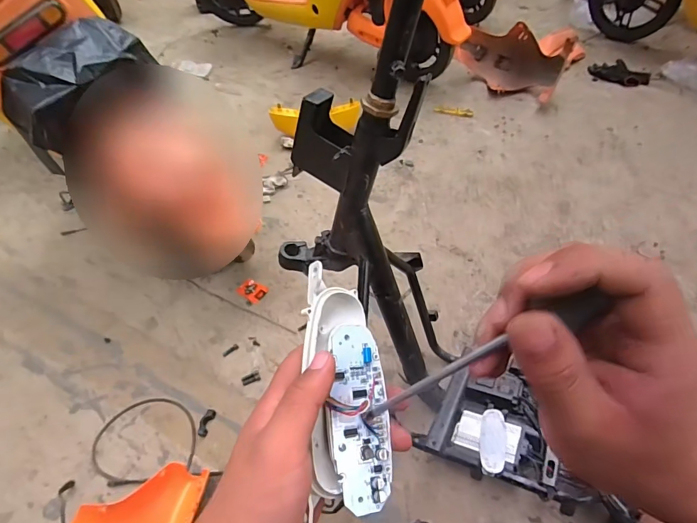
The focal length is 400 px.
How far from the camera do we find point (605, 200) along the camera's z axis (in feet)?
3.901

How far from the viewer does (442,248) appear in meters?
1.078

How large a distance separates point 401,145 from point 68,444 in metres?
0.837

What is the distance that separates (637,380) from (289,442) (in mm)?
159

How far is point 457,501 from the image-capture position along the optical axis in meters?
0.662

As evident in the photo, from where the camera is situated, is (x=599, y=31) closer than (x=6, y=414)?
No

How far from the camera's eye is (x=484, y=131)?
148.4cm

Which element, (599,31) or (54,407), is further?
(599,31)

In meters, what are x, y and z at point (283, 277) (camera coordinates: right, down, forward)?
(-0.166, 0.042, 1.042)

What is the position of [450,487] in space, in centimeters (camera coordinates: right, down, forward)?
(18.0, 39.7, 67.8)

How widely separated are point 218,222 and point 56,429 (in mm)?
518

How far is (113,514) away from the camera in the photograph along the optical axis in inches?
24.57

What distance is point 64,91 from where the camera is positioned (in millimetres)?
703

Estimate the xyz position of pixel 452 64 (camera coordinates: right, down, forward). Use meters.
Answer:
(0.452, -0.849, 1.728)

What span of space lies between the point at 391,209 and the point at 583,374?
1.064 m

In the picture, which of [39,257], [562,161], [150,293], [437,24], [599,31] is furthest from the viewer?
[599,31]

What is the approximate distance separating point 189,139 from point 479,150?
3.200 feet

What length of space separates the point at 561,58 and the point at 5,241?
1.996m

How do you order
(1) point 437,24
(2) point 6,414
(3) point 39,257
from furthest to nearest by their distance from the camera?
(1) point 437,24, (3) point 39,257, (2) point 6,414

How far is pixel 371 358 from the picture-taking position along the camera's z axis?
10.40 inches

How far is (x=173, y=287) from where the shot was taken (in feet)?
3.400

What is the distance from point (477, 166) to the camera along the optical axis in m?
1.327

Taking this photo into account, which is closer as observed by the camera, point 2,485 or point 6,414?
point 2,485
